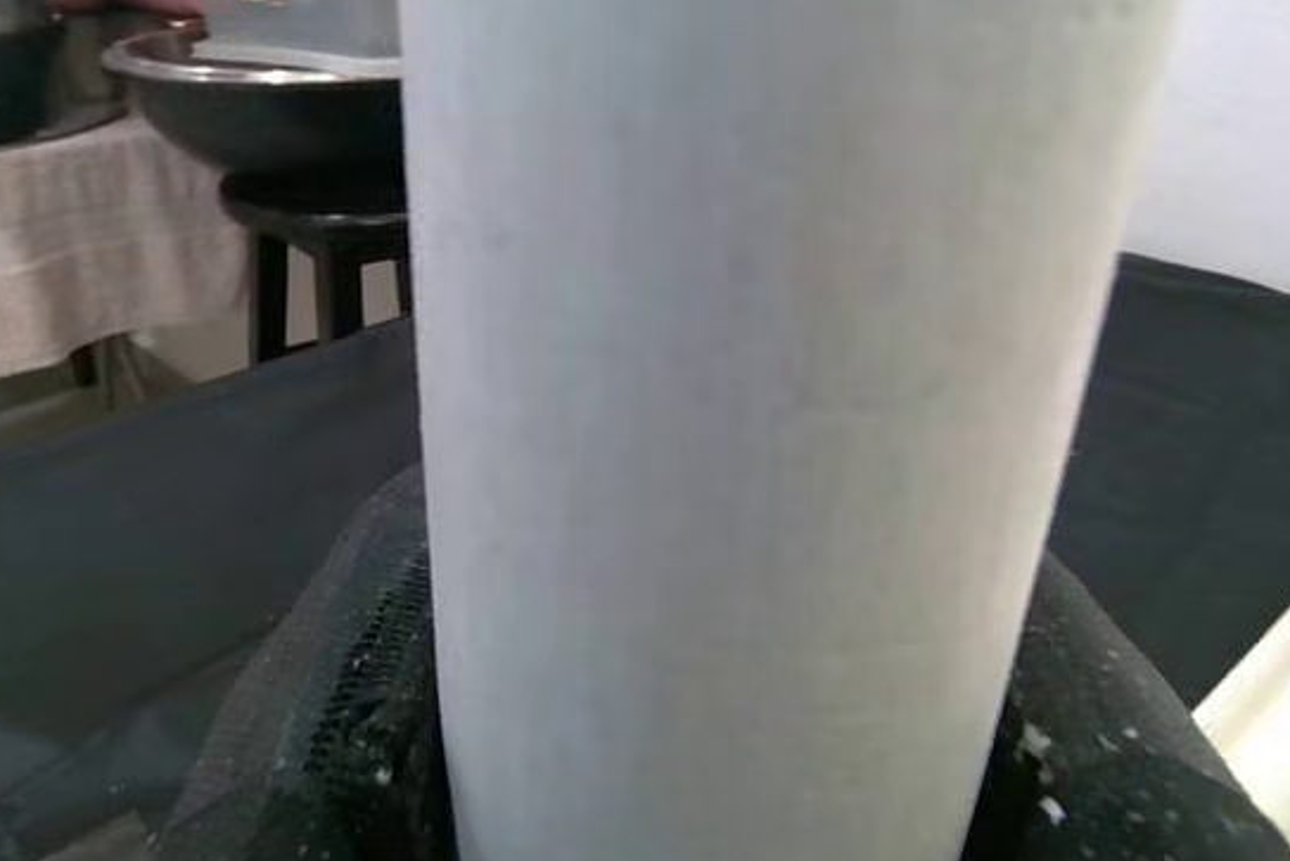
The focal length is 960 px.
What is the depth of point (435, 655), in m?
0.064
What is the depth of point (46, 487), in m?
0.335
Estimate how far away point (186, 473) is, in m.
0.346
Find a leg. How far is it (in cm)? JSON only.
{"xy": [767, 283], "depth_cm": 5.3}
